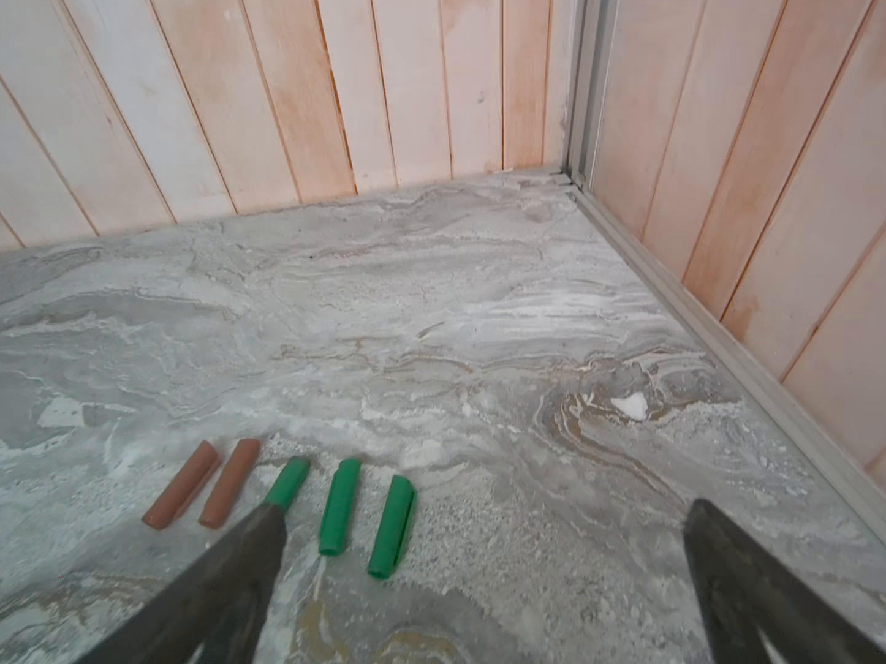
Gripper needs to go left or right to reach the aluminium rail at (750,362)?
(A) right
(B) left
A
How deep is the aluminium rail at (750,362) relative to the fingertips, in the gripper's pointing direction?
(A) 18.3 centimeters
(B) 67.6 centimeters
(C) 9.5 centimeters
(D) 35.2 centimeters
A
